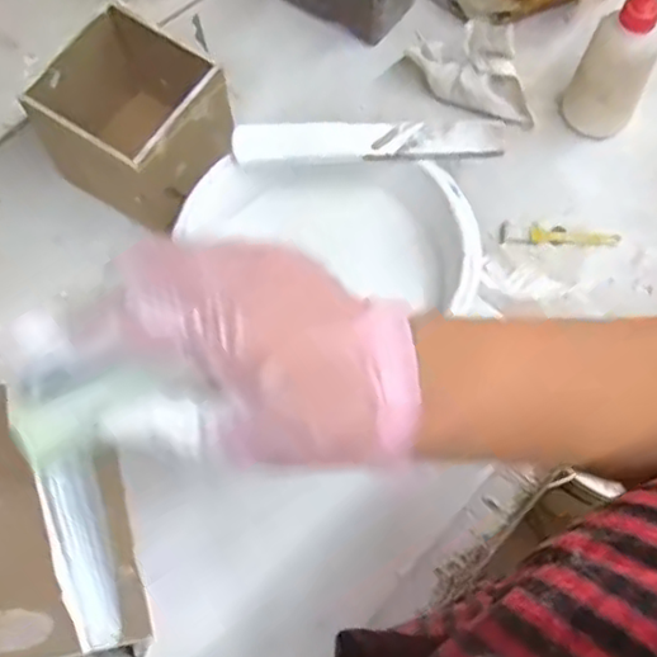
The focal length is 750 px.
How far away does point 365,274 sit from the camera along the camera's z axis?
0.624 meters

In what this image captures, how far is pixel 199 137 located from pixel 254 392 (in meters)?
0.424

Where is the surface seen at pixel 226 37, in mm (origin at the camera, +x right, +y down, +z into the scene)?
(-97, -273, 765)

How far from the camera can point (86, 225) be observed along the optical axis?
72.4 cm

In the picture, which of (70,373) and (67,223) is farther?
(67,223)

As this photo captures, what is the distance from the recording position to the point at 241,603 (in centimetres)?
53.9

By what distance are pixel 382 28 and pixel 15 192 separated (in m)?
0.371

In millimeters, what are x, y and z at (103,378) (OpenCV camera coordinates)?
(-75, 17, 250)

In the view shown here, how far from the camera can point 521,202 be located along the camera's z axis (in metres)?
0.670

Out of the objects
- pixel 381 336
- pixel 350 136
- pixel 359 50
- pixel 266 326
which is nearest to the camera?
pixel 266 326

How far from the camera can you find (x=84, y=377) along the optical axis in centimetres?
24.8

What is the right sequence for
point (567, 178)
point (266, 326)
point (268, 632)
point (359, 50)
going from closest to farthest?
1. point (266, 326)
2. point (268, 632)
3. point (567, 178)
4. point (359, 50)

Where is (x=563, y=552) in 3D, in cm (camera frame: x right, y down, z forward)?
(7.7, 7.3, 23.6)

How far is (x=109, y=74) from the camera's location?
654mm

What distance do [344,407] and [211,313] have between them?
5.4 centimetres

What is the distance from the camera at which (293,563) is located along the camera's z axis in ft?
1.801

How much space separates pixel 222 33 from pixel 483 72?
0.252 m

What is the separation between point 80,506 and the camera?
27.3 centimetres

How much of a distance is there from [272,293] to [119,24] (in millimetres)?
482

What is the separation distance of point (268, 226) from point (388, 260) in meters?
0.100

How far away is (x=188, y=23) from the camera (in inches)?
30.35

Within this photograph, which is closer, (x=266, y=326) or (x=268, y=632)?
(x=266, y=326)

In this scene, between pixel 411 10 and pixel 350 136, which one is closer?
pixel 350 136
